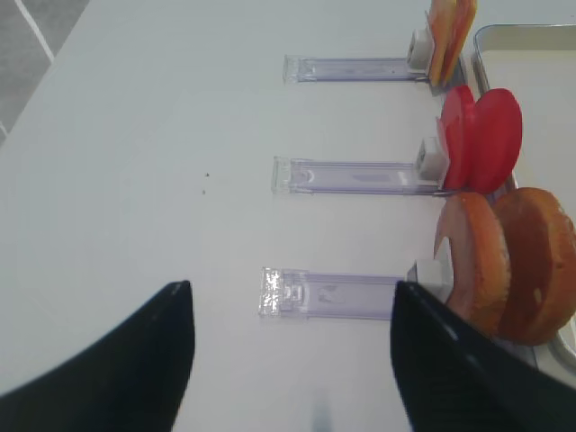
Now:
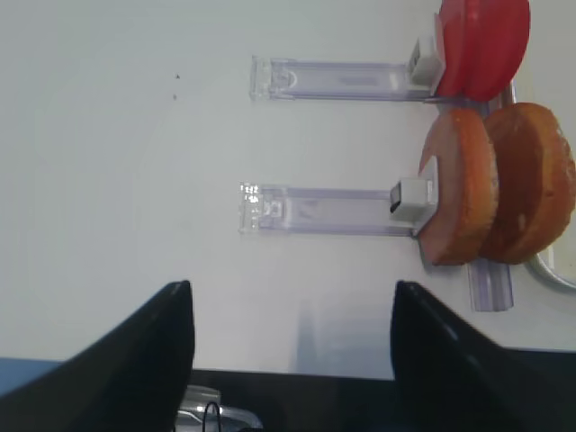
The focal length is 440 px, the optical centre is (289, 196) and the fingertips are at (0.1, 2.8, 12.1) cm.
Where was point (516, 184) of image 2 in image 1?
[526, 263]
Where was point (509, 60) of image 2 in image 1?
[507, 155]
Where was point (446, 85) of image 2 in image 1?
[452, 178]
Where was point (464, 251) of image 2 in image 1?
[485, 327]
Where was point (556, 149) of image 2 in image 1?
[560, 225]
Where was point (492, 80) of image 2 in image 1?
[494, 173]
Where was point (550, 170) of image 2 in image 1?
[557, 243]
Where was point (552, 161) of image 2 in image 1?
[557, 235]
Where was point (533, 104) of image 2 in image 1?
[534, 188]
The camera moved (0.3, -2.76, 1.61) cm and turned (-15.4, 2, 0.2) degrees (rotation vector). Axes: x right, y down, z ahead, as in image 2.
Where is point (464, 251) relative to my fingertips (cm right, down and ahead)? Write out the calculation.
In image 1: (485, 327)
Lens distortion: small
Without the rotation = (485, 327) rotated by (15.4, -2, -0.2) degrees = (460, 203)
Parallax in y = 203 - 251 = -48 px
Pixels from centre = 203 - 196 = 7 px
Depth = (focal length * move down - pixels from centre * move ahead) / parallax = (440 * (-2.76) - 7 * 1.61) / (-48) = (-1214.4 - 11.27) / (-48) = -1225.67 / (-48) = 25.5 cm
Right of the camera = (x - centre x) * depth / focal length = (464 - 289) * 25.5 / 440 = 10.1 cm
Down from the camera = (y - centre y) * depth / focal length = (251 - 196) * 25.5 / 440 = 3.2 cm
From the fingertips = (right, down, depth) - fingertips = (10.1, 3.2, 25.5) - (0.1, 2.8, 12.1) = (10.0, 0.4, 13.4) cm
If I closed now, would that point be between the fingertips? no
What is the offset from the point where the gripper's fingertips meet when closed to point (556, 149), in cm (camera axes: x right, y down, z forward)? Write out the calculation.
In image 1: (560, 225)
Lens distortion: small
Without the rotation = (560, 225) rotated by (15.4, -2, -0.2) degrees = (544, 105)
Parallax in y = 105 - 149 = -44 px
Pixels from centre = 105 - 196 = -91 px
Depth = (focal length * move down - pixels from centre * move ahead) / parallax = (440 * (-2.76) - (-91) * 1.61) / (-44) = (-1214.4 - (-146.51)) / (-44) = -1067.89 / (-44) = 24.3 cm
Right of the camera = (x - centre x) * depth / focal length = (556 - 289) * 24.3 / 440 = 14.7 cm
Down from the camera = (y - centre y) * depth / focal length = (149 - 196) * 24.3 / 440 = -2.6 cm
From the fingertips = (right, down, depth) - fingertips = (14.7, -2.6, 24.3) - (0.1, 2.8, 12.1) = (14.6, -5.4, 12.2) cm
If I closed now, would that point be between the fingertips? no
